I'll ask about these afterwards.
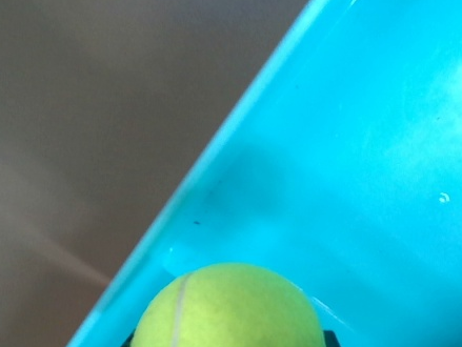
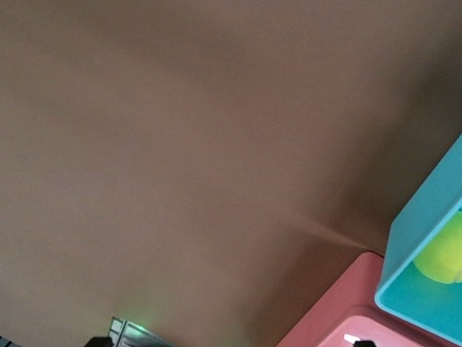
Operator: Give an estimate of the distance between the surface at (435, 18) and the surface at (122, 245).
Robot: ~44.3 centimeters.
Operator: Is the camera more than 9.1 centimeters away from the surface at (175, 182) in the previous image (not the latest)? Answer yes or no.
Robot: Yes.
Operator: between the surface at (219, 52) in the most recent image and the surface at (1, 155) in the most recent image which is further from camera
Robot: The surface at (1, 155) in the most recent image.
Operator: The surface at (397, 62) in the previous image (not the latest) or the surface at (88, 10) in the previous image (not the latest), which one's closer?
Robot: The surface at (397, 62) in the previous image (not the latest).
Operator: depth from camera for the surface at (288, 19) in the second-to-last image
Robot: ~17.9 centimeters.
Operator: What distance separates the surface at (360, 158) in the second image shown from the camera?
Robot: ~41.2 centimeters.
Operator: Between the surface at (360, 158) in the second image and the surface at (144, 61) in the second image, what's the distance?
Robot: ~23.6 centimeters.
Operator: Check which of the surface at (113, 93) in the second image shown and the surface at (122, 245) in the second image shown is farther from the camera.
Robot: The surface at (122, 245) in the second image shown.
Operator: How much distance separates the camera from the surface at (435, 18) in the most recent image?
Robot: ~33.4 centimeters.
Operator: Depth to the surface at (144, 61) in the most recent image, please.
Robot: ~41.2 centimeters.
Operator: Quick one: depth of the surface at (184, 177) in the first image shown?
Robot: ~21.9 centimeters.
